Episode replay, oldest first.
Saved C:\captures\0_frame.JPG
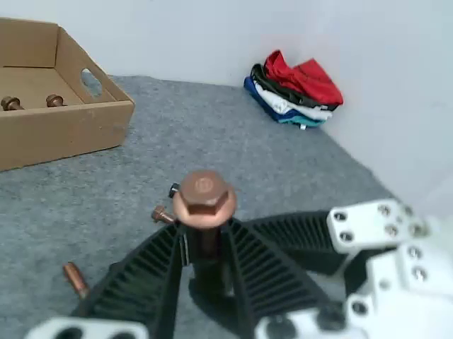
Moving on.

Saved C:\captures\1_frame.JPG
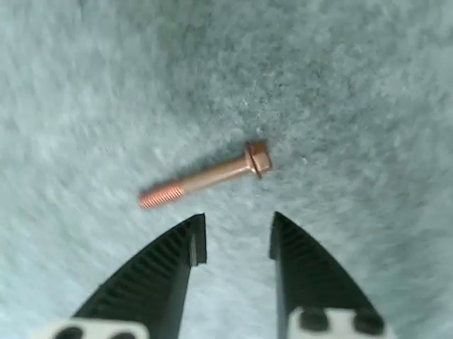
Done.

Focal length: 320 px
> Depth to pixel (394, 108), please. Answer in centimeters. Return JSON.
{"value_cm": 15.9}
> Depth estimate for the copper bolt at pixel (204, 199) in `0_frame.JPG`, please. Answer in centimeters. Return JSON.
{"value_cm": 10.4}
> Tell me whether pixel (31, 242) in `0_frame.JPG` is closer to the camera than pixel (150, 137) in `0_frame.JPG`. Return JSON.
{"value": true}
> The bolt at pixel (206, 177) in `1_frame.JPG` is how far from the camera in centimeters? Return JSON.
{"value_cm": 16.9}
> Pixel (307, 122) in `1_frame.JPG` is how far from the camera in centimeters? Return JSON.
{"value_cm": 16.2}
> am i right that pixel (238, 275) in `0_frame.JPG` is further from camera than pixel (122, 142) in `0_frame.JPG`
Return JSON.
{"value": false}
